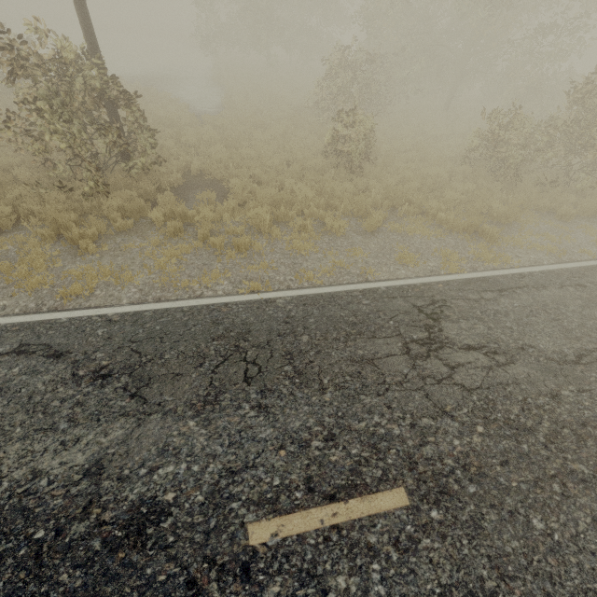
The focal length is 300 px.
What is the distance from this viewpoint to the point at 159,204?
8.34 meters

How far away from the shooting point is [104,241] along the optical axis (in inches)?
275

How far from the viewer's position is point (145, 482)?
3.29m

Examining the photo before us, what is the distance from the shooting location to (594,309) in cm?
600

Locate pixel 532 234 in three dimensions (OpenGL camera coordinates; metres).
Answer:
(6.67, 1.82, -8.52)

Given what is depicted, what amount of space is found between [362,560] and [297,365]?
234cm

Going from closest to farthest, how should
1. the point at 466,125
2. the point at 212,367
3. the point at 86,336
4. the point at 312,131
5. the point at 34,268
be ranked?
the point at 212,367 → the point at 86,336 → the point at 34,268 → the point at 312,131 → the point at 466,125

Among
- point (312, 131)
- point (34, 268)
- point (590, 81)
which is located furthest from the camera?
point (312, 131)

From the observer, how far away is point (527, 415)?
13.7 feet

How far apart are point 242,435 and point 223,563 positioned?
1210mm

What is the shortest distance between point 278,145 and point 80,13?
7.21 m

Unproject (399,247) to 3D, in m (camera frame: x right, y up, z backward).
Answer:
(2.56, 1.29, -7.55)

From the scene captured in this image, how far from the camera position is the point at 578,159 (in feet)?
44.9

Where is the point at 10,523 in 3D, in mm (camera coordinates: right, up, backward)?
(-2858, -2238, -2965)

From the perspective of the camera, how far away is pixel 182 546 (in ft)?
9.59

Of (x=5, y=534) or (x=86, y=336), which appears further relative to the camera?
(x=86, y=336)

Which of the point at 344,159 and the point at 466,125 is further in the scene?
the point at 466,125

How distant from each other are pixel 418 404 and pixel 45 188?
9.76 meters

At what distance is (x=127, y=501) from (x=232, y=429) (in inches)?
49.5

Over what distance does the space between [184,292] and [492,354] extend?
18.5 feet

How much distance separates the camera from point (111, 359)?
4.45 metres

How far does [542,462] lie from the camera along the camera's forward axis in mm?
3725

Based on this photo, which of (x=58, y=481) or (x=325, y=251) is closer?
(x=58, y=481)
